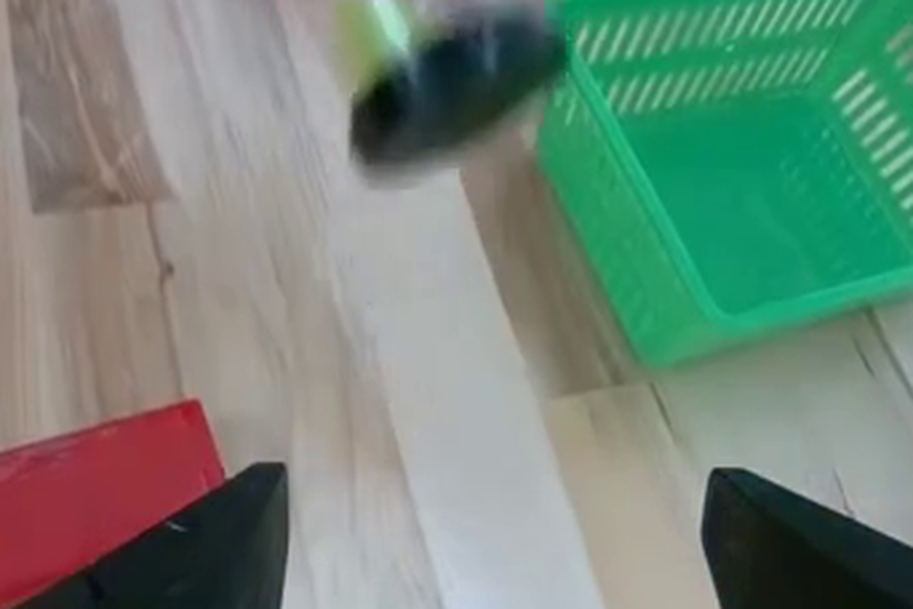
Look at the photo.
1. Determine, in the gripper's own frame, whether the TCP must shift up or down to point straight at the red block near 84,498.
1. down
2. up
1
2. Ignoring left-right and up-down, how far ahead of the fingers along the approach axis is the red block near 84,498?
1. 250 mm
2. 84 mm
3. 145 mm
2
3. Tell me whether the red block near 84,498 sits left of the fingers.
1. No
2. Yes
2
